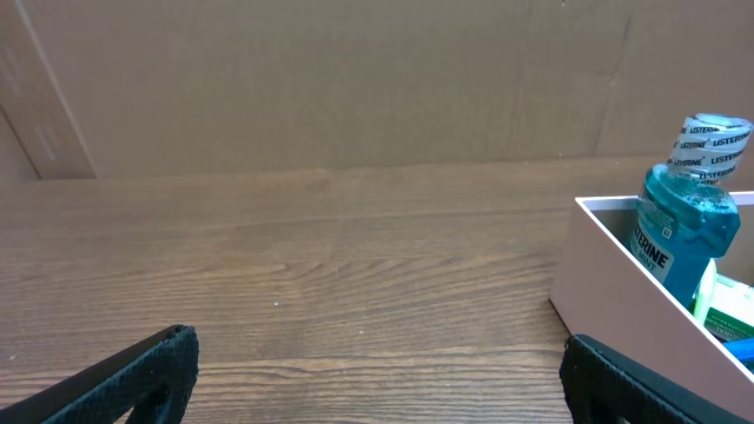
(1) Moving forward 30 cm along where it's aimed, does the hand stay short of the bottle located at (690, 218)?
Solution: no
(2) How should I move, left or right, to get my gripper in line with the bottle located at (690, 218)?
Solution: right
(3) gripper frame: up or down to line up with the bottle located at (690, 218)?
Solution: down
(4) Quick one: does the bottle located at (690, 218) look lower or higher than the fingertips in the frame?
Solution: higher
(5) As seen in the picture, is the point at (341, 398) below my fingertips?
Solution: yes
